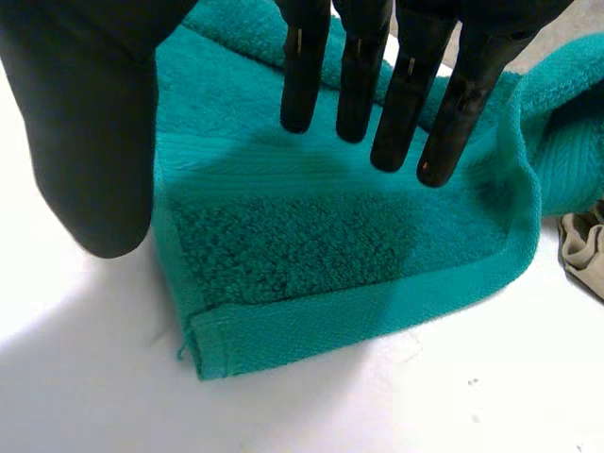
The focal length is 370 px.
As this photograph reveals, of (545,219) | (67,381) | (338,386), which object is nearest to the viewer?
(67,381)

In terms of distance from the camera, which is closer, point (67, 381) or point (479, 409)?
point (67, 381)

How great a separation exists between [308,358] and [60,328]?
6.8 centimetres

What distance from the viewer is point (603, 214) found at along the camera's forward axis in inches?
9.61

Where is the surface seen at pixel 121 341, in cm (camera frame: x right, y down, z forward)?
(-4.7, 3.1, 9.8)

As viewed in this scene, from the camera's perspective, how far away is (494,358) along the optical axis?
0.142 metres

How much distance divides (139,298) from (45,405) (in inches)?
1.28

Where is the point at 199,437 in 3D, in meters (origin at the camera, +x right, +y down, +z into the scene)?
(-0.023, 0.051, 0.087)

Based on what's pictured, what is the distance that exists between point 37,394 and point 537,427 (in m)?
0.151

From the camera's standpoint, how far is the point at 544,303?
18.3 centimetres

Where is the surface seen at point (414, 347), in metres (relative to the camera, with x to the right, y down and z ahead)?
(0.041, 0.044, 0.131)

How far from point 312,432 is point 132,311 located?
0.194ft

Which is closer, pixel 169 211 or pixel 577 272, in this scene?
pixel 169 211

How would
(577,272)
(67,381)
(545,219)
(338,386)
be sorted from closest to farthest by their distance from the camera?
(67,381)
(338,386)
(577,272)
(545,219)

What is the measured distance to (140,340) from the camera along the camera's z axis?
99 millimetres

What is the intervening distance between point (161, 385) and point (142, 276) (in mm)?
33

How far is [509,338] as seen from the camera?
0.505 feet

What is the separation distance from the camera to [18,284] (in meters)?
0.098

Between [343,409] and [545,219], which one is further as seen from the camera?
[545,219]

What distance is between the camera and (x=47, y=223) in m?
0.113

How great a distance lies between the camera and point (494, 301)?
0.169 meters

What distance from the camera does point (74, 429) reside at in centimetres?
8.3

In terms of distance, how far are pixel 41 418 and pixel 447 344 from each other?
0.415 ft
